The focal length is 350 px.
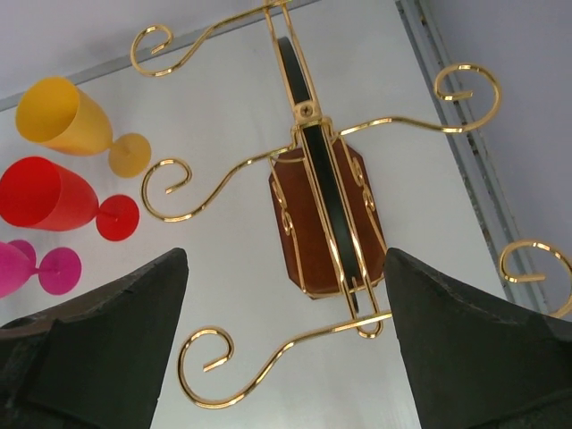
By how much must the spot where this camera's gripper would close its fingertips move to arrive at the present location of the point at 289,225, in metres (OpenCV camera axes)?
(0.002, -0.001, 0.342)

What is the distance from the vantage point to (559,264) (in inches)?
16.40

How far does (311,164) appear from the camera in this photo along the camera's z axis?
0.221 metres

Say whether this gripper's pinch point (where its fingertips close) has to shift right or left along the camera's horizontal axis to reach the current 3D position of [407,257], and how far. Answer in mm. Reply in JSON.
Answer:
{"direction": "right", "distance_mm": 45}

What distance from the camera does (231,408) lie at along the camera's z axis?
47.6 cm

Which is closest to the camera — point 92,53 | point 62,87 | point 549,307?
point 62,87

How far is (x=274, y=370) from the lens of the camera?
477 millimetres

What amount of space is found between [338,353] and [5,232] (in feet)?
1.880

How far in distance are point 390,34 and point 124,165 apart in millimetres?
472

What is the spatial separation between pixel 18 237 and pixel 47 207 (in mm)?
212

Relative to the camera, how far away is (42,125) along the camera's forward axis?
16.79 inches

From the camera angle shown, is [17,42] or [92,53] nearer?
[17,42]

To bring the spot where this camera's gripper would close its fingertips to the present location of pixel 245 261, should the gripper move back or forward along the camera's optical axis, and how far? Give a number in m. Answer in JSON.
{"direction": "forward", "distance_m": 0.361}

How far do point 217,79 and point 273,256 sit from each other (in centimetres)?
30.8

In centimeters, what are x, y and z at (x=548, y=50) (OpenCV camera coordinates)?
(25.2, -15.9, 33.6)

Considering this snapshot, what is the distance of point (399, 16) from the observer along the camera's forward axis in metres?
0.546

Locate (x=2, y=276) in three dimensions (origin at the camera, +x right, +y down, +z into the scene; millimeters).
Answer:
(-344, 75, 414)

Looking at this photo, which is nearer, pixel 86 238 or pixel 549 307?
pixel 549 307

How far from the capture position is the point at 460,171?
49.5 cm

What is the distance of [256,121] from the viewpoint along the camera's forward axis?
548mm

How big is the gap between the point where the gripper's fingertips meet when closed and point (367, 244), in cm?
34.3

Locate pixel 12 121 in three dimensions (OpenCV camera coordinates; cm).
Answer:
(-49.4, -16.5, 61.7)

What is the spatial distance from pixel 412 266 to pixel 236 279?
1.361 feet

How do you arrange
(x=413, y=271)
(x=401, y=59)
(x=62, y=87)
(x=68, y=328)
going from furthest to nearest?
1. (x=401, y=59)
2. (x=62, y=87)
3. (x=413, y=271)
4. (x=68, y=328)

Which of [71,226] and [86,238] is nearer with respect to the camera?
[71,226]

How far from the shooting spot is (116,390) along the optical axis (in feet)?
0.284

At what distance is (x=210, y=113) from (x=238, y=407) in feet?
1.445
